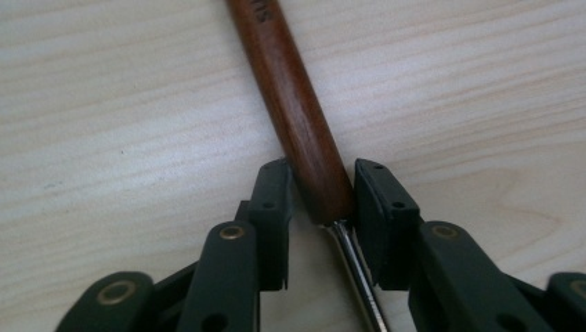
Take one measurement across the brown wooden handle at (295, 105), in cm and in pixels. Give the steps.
Physical size ≈ 1.4 cm
Edges: (269, 116), (316, 97)
Size in the image = √((316 − 269)² + (116 − 97)²) = 51 px
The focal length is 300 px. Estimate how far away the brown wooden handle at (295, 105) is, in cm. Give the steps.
Depth = focal length × physical size / size in the image = 300 × 1.4 / 51 = 8.2 cm
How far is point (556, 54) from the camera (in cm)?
11.3
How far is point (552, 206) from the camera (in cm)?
11.2
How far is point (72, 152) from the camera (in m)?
0.112
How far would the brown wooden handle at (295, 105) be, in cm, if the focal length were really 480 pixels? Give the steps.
Depth = focal length × physical size / size in the image = 480 × 1.4 / 51 = 13.2 cm
